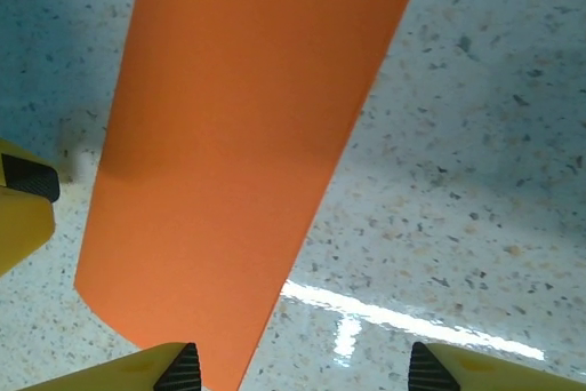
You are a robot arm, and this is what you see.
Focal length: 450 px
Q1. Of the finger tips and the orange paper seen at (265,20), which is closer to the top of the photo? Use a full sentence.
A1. The orange paper seen at (265,20) is nearer the top of the photo than the finger tips.

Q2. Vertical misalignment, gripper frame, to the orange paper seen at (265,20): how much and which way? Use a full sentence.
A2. In the tool frame, the up-or-down offset from the tool line to the orange paper seen at (265,20) is 6.0 centimetres up.

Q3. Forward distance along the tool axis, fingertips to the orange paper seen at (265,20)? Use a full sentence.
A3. The axial distance from the jaws to the orange paper seen at (265,20) is 8.7 centimetres.

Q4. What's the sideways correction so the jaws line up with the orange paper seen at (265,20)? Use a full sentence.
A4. In the left-right direction, the orange paper seen at (265,20) is displaced from the claw by 1.3 centimetres left.

